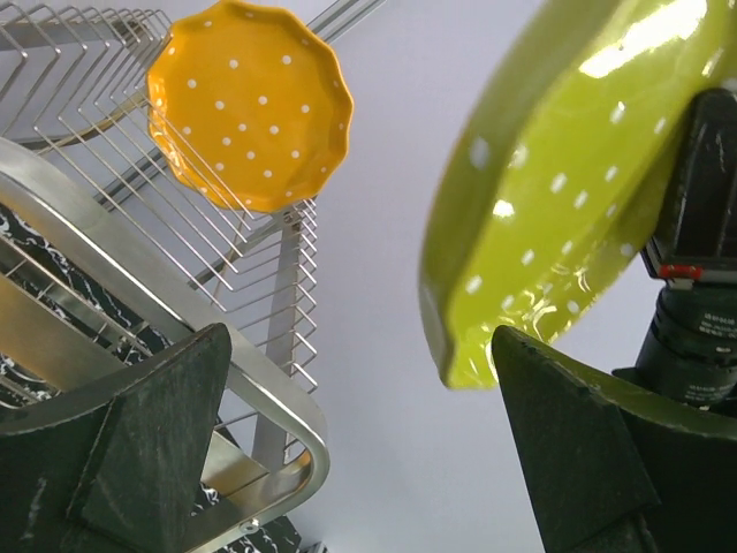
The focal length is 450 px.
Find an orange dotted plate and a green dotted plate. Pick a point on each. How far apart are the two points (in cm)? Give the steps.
Orange dotted plate: at (251, 104), depth ≈ 44.3 cm
Green dotted plate: at (548, 201), depth ≈ 15.7 cm
Difference in the image plane ≈ 23.2 cm
Depth difference = 44.3 − 15.7 = 28.6 cm
Total distance = √(difference in the image plane² + depth difference²) = √(23.2² + 28.6²) = 36.8 cm
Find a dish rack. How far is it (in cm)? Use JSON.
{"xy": [146, 270], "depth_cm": 14.7}
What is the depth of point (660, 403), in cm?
8.5
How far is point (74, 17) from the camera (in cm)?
31.3
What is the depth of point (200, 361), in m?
0.124
